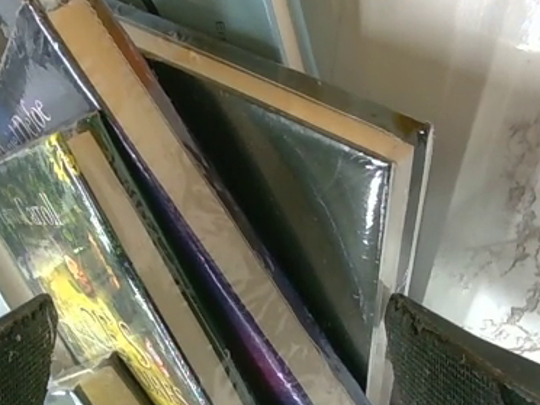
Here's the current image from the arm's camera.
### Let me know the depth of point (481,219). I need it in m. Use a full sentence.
Point (481,219) has a depth from the camera of 0.151m.

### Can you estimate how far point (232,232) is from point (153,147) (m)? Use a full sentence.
Point (153,147) and point (232,232) are 0.027m apart.

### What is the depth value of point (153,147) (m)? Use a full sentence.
The camera sees point (153,147) at a depth of 0.131m.

